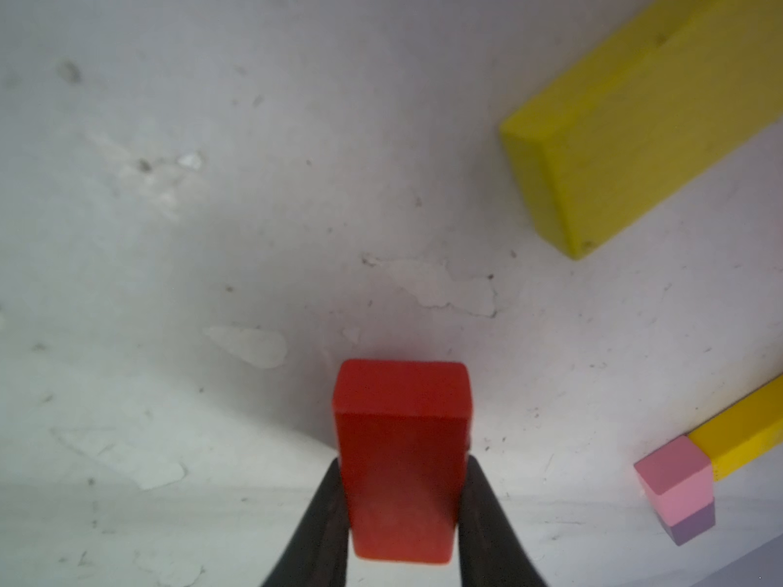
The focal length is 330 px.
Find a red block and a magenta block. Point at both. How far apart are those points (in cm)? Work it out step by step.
Red block: at (402, 404), depth: about 6.9 cm
Magenta block: at (676, 471), depth: about 16.0 cm
Difference across the image: about 14.5 cm
Depth difference = 16.0 - 6.9 = 9.1 cm
Straight-line distance = sqrt(difference across the image^2 + depth difference^2) = sqrt(14.5^2 + 9.1^2) = 17.1 cm
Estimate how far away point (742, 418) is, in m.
0.159
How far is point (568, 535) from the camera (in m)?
0.199
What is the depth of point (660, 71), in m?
0.053
